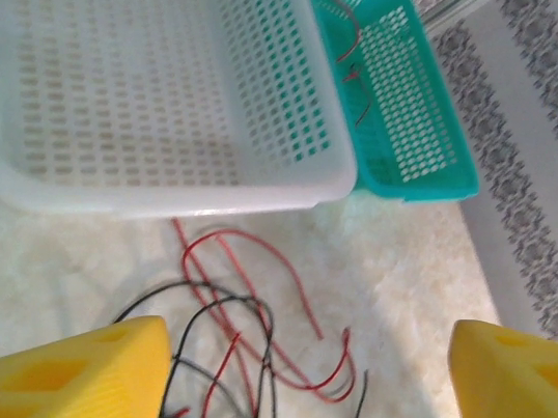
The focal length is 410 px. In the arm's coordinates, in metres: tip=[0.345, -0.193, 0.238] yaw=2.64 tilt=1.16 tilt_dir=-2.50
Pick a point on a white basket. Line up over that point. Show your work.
White basket: at (158, 83)
Going straight down, the gripper lands at: (40, 390)
Offset right in the picture ≈ 0.015 m
Offset up in the picture ≈ 0.243 m
Picture right, in the arm's axes = (cos(yaw), sin(yaw)) = (cos(2.64), sin(2.64)) = (-0.877, 0.481)
Picture up, in the arm's axes = (-sin(yaw), cos(yaw)) = (-0.481, -0.877)
Move = offset right × picture right + offset up × picture up = 0.015 × (-0.877, 0.481) + 0.243 × (-0.481, -0.877) = (-0.130, -0.206) m
Goal = tip + move = (0.345, -0.193) + (-0.130, -0.206) = (0.215, -0.399) m
Distance to move = √((-0.130)² + (-0.206)²) = 0.244 m
Lined up before moving (within 0.02 m)? 0.244 ≥ 0.02, so no
